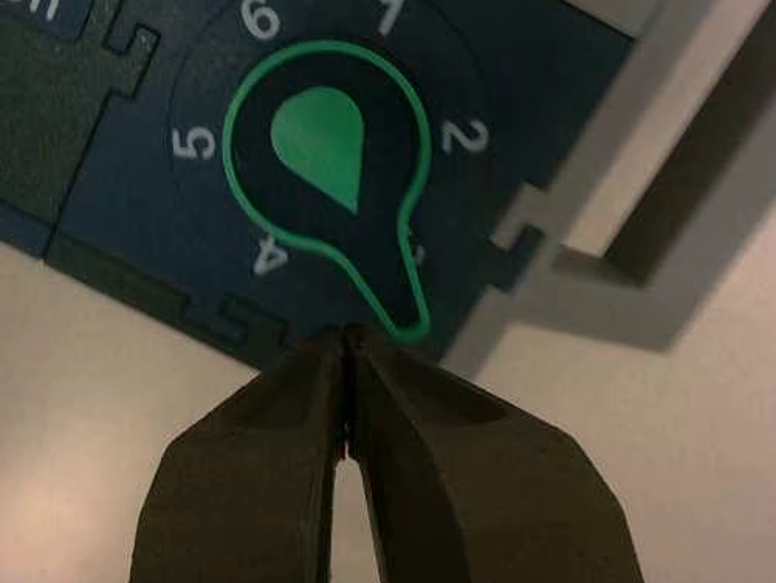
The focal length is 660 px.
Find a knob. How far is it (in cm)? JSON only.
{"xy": [327, 148], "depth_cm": 13.1}
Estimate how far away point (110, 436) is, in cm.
27.6
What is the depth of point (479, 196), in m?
0.151
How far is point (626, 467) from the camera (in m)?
0.253
